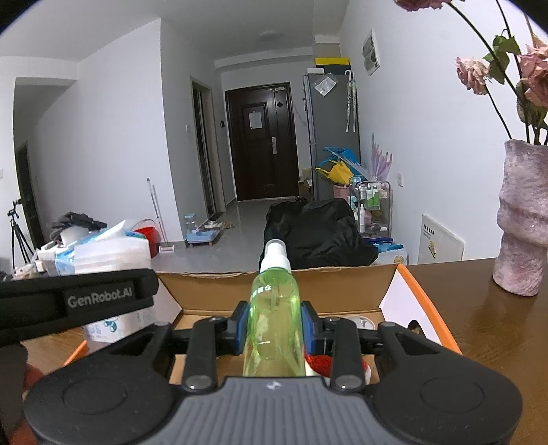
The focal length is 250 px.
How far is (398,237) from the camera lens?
5.405 ft

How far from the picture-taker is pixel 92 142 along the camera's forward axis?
2260 mm

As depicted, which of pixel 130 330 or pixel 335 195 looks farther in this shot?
pixel 335 195

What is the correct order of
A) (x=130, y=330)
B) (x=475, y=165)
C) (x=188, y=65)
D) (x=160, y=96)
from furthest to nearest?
(x=188, y=65), (x=160, y=96), (x=475, y=165), (x=130, y=330)

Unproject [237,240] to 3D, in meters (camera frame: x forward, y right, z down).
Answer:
(2.803, -0.413, -0.070)

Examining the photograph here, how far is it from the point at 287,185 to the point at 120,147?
9.782ft

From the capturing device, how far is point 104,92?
79.99 inches

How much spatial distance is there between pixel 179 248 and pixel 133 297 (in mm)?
2812

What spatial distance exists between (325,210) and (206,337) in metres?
1.361

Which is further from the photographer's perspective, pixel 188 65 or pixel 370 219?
pixel 188 65

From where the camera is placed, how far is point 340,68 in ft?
7.524

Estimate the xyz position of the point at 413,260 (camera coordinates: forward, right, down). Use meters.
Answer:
(1.379, 0.838, 0.084)

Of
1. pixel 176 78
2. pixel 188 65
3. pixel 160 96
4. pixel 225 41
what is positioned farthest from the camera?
pixel 225 41

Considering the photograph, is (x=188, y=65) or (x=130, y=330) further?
(x=188, y=65)

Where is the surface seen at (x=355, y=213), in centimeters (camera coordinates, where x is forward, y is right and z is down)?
(188.9, 61.7, -26.0)

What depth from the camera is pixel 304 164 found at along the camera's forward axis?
4.387 metres

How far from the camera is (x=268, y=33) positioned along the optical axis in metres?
2.695

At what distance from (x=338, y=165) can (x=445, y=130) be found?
1533 millimetres

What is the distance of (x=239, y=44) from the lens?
117.46 inches

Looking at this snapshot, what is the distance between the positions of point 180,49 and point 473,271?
3.523 metres

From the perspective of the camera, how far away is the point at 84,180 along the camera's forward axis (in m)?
2.438

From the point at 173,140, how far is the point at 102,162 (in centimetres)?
92.5

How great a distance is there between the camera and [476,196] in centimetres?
71.1
